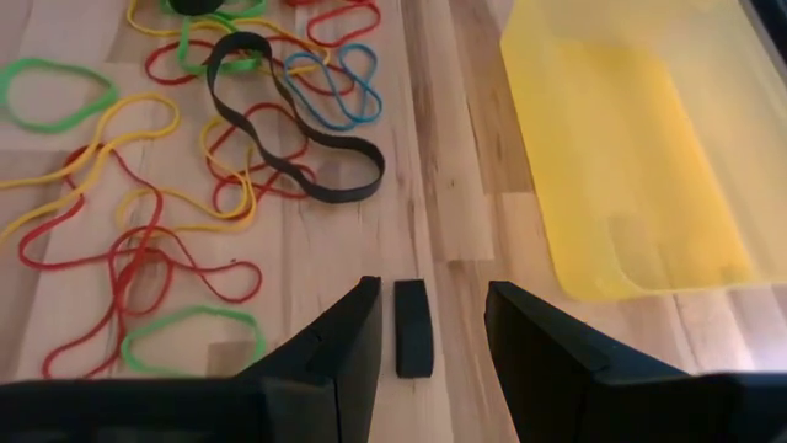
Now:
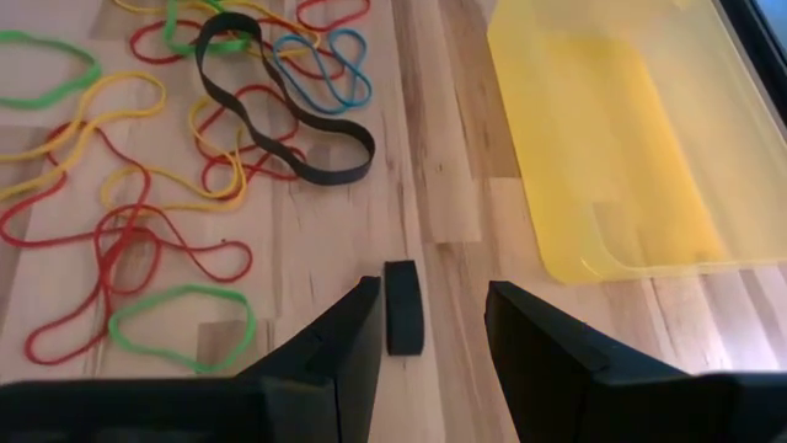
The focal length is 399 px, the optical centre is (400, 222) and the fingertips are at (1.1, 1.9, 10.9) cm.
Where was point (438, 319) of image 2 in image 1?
[448, 339]
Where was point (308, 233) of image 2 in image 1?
[317, 252]
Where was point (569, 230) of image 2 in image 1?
[584, 248]
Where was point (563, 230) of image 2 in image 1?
[578, 248]
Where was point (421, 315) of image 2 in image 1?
[430, 336]
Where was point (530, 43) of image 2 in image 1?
[545, 51]
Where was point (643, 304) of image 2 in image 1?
[665, 322]
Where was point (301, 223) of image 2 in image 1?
[311, 242]
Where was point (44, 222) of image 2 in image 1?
[62, 244]
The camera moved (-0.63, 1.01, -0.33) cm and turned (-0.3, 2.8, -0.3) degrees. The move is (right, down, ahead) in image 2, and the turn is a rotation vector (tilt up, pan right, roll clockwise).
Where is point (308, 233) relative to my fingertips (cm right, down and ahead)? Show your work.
Same point in image 1: (317, 252)
Lens distortion: small
With the camera's turn undone = (317, 252) rotated by (0.3, -2.8, 0.3) degrees = (296, 250)
Shift in y = 250 - 233 = 17 px
Pixels from centre = 250 - 222 = 28 px
Depth = (focal length * move down - pixels from centre * move ahead) / shift = (399 * 1.01 - 28 * (-0.33)) / 17 = (402.99 - (-9.24)) / 17 = 412.23 / 17 = 24.2 cm
Right of the camera = (x - centre x) * depth / focal length = (308 - 400) * 24.2 / 399 = -5.6 cm
Down from the camera = (y - centre y) * depth / focal length = (233 - 222) * 24.2 / 399 = 0.7 cm
Offset = (right, down, depth) - fingertips = (-5.6, 0.7, 24.2) - (1.1, 1.9, 10.9) = (-6.7, -1.2, 13.3) cm
Between the fingers? no
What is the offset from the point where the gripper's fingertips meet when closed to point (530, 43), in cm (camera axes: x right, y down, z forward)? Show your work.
Same point in image 1: (545, 51)
Lens distortion: small
With the camera's turn undone = (545, 51) rotated by (0.3, -2.8, 0.3) degrees = (524, 52)
Shift in y = 52 - 43 = 9 px, too small to triangulate
Estimated depth ~ 27.5 cm
Right of the camera ~ 9.1 cm
Down from the camera ~ -12.4 cm
Offset = (right, down, depth) - fingertips = (9.1, -12.4, 27.5) - (1.1, 1.9, 10.9) = (8.0, -14.3, 16.6) cm
Between the fingers? no
